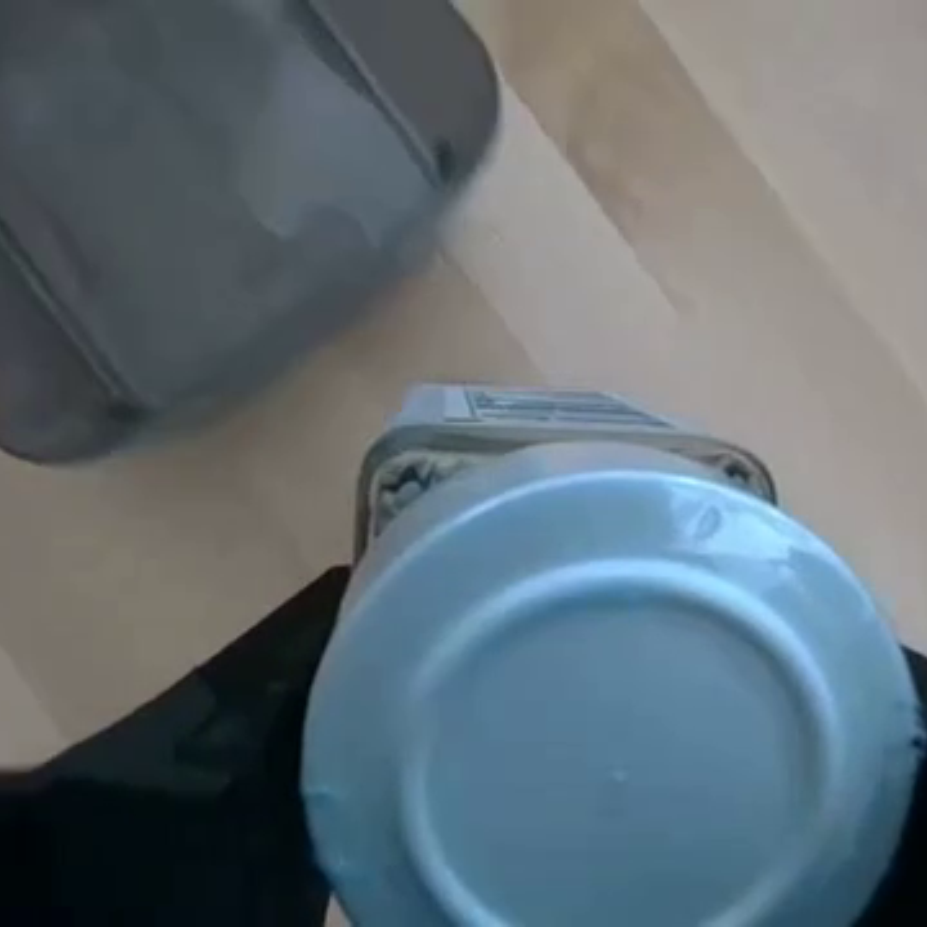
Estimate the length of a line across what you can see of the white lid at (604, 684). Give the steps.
True span: about 4.6 cm
Opposite edges: (315, 684), (910, 684)
Span in pixels = 910 - 315 = 595 px
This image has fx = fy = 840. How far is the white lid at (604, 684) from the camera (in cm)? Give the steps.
Distance from the camera = focal length * true span / span in pixels = 840 * 4.6 / 595 = 6.5 cm
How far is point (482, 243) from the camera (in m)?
0.263
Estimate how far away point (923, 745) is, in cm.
6.4
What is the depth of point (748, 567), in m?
0.062
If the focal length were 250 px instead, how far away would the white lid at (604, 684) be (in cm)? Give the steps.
Distance from the camera = focal length * true span / span in pixels = 250 * 4.6 / 595 = 1.9 cm
